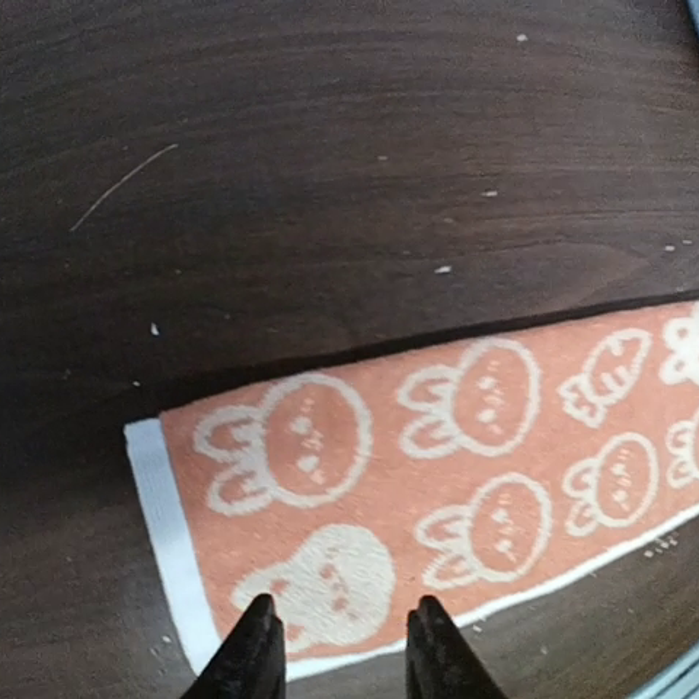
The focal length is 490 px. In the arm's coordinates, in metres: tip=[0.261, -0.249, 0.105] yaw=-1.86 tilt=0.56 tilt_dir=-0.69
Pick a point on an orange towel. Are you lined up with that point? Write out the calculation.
Orange towel: at (475, 474)
Going straight down, the gripper lands at: (290, 526)
Error right in the picture: about 0.078 m
Error up in the picture: about 0.016 m
Picture right, in the arm's axes = (cos(yaw), sin(yaw)) = (cos(-1.86), sin(-1.86)) = (-0.285, -0.958)
Picture up, in the arm's axes = (-sin(yaw), cos(yaw)) = (0.958, -0.285)
Move = error right * picture right + error up * picture up = 0.078 * (-0.285, -0.958) + 0.016 * (0.958, -0.285) = (-0.007, -0.079) m
Goal = tip + move = (0.261, -0.249) + (-0.007, -0.079) = (0.254, -0.328) m
Length of the move = sqrt((-0.007)^2 + (-0.079)^2) = 0.079 m
Lined up (within 0.02 m)? 0.079 >= 0.02, so no
